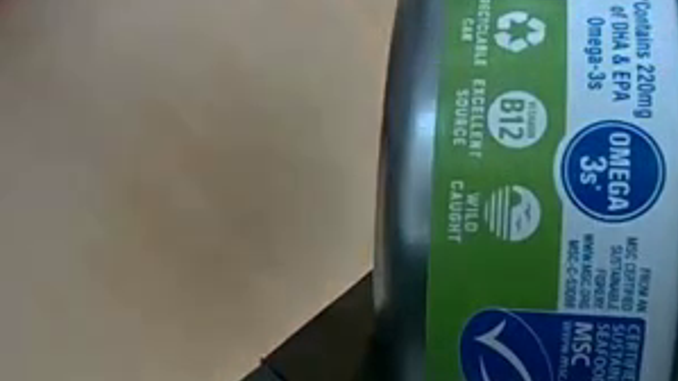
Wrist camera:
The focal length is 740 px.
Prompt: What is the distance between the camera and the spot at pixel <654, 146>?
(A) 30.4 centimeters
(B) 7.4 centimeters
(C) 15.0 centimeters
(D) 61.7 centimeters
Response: B

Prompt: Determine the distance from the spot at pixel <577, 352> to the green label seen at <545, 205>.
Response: 1.6 centimeters

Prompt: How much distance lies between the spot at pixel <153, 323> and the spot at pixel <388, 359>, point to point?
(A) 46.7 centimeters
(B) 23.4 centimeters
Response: B

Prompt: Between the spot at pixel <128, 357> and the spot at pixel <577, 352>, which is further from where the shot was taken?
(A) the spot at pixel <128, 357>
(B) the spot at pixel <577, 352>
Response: A

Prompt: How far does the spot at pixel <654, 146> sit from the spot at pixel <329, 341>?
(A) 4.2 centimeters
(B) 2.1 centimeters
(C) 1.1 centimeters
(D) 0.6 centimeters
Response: A

